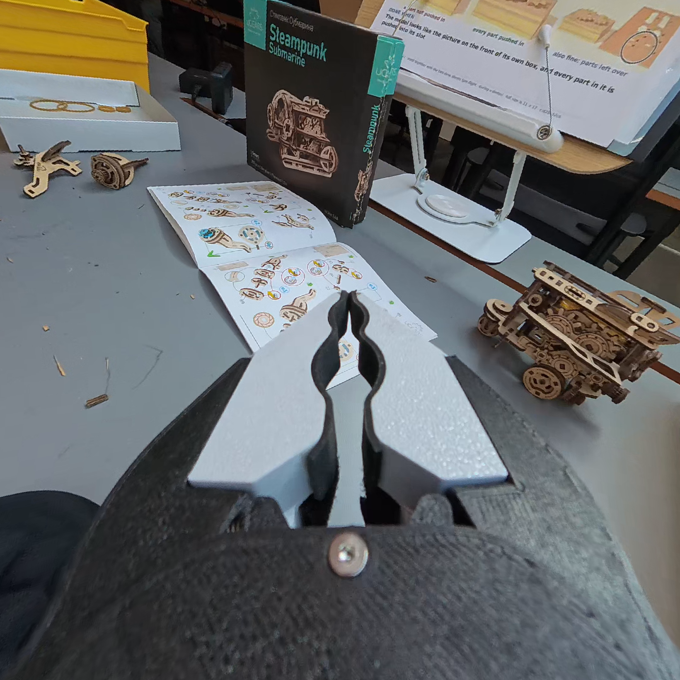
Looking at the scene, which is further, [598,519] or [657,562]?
[657,562]

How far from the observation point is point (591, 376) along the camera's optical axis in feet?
0.687

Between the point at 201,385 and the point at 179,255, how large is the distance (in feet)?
0.454

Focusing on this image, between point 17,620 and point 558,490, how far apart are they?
164mm

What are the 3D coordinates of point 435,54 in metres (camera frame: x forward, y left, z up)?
(0.320, -0.098, 0.292)

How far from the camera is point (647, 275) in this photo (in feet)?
7.818

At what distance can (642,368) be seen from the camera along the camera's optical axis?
206 millimetres

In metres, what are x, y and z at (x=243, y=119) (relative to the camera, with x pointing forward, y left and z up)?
(0.585, 0.170, 0.397)

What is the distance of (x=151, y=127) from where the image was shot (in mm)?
400

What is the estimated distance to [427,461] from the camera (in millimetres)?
68

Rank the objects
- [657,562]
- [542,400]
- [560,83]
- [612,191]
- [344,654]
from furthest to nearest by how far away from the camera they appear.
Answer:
1. [612,191]
2. [560,83]
3. [542,400]
4. [657,562]
5. [344,654]

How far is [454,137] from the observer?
1.493 m

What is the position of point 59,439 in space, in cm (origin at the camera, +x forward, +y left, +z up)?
(17.2, 13.6, -4.8)

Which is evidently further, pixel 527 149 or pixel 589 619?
pixel 527 149

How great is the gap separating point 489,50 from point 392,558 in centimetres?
41.5

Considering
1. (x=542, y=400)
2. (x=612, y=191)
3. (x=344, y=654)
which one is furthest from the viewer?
(x=612, y=191)

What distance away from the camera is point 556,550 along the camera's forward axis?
0.055 m

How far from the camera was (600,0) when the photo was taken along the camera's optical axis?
24.6 centimetres

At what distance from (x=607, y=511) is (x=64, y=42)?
771mm

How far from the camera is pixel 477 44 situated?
0.982ft

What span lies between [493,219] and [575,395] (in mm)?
317

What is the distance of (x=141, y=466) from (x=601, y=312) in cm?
25.1
